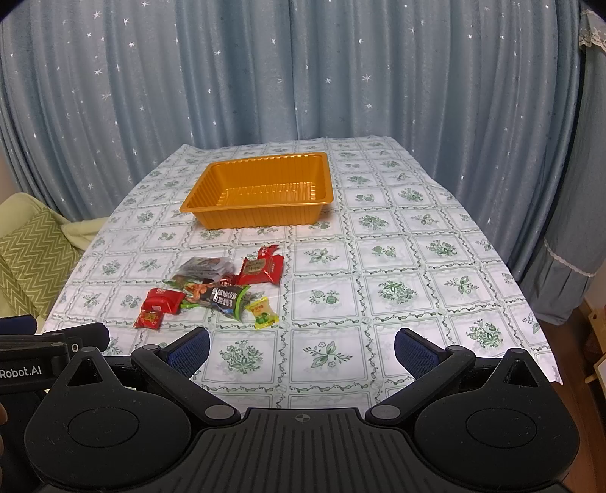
Checking the point at x=316, y=144 against the point at x=326, y=258, the farther from the camera turns out to be the point at x=316, y=144.
Seen from the camera, the point at x=331, y=54 lies at a depth of 77.2 centimeters.
Of the point at x=505, y=149 and the point at x=216, y=268, the shallower in depth is the point at x=216, y=268.
Out of the point at x=475, y=404 and the point at x=473, y=170, closest to the camera is the point at x=475, y=404.
Straight-line distance, the point at x=475, y=404 to the point at x=473, y=170: 121.8 centimeters.
The distance separating the point at x=316, y=144 and the point at x=331, y=54 is roughly 34.2 centimeters.
